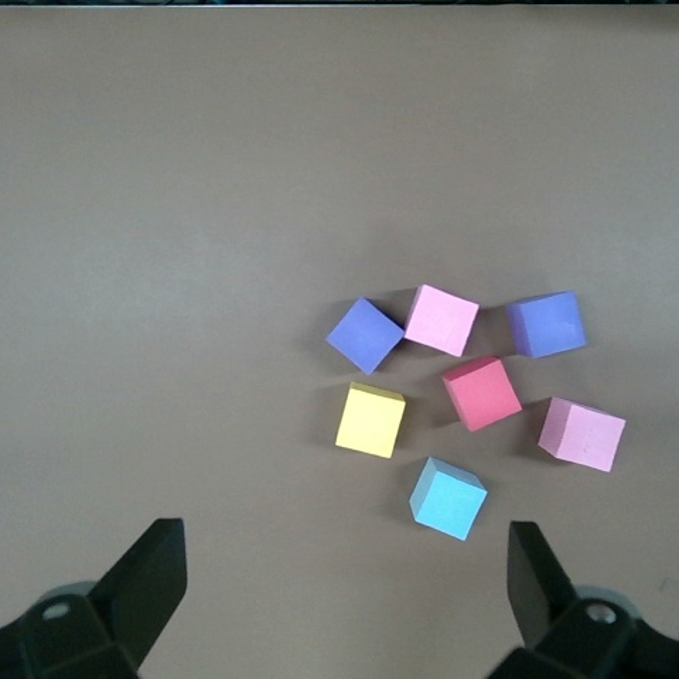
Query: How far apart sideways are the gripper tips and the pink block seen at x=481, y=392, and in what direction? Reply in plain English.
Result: 11.7 centimetres to the right to line up with the pink block seen at x=481, y=392.
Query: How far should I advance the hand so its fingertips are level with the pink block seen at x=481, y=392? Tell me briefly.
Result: It's 41.9 centimetres.
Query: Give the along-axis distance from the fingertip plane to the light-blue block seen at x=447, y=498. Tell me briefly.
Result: The light-blue block seen at x=447, y=498: 41.0 centimetres.
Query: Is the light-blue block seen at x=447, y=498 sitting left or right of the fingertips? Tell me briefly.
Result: Right, that's it.
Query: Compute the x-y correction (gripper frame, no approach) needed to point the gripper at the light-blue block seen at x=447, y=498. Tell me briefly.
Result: Shift 8.1 centimetres to the right and 13.7 centimetres down.
